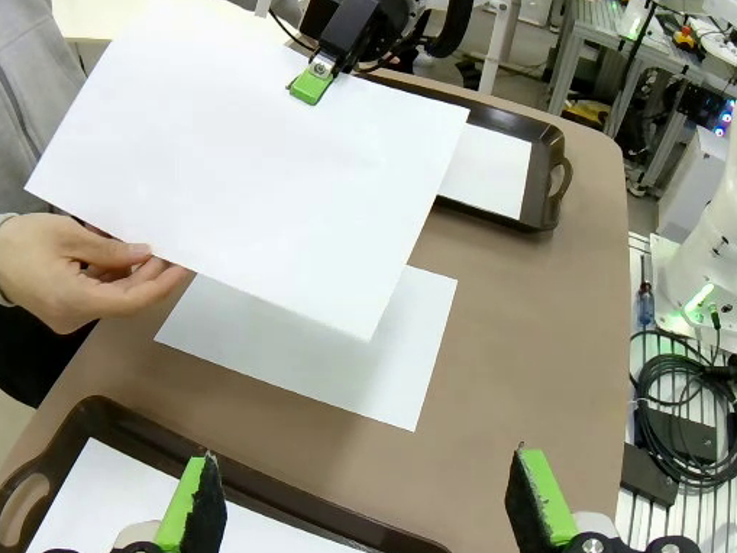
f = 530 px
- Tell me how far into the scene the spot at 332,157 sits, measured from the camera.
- About 40.5cm.
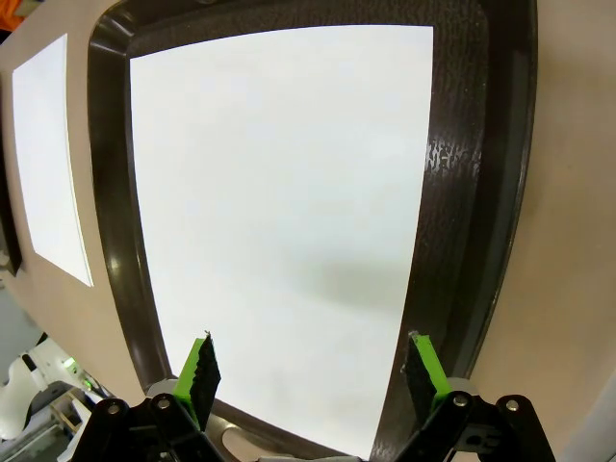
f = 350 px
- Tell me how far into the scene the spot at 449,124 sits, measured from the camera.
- About 14.1cm.
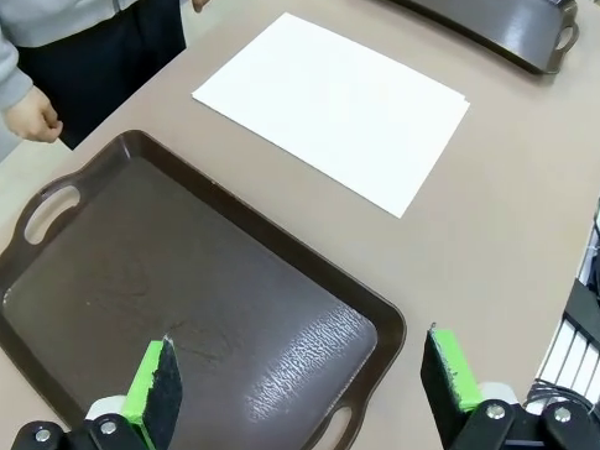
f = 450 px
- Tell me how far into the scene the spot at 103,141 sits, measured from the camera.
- About 51.5cm.
